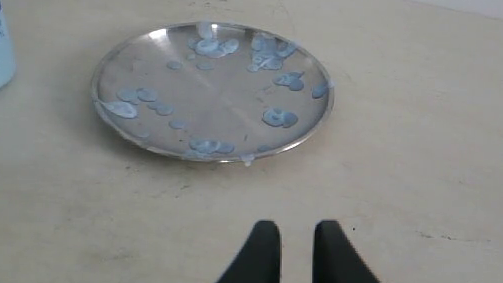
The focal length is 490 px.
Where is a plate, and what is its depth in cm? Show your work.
Location: (199, 91)
Edges: (92, 86), (333, 97)
Apparent span = sqrt((333 - 92)^2 + (97 - 86)^2) = 241 px
Physical span: about 20.1 cm
Distance from the camera = focal length * physical span / apparent span = 490 * 20.1 / 241 = 40.9 cm
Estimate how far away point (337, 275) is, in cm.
9.0
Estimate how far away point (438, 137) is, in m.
0.431
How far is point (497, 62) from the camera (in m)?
0.553
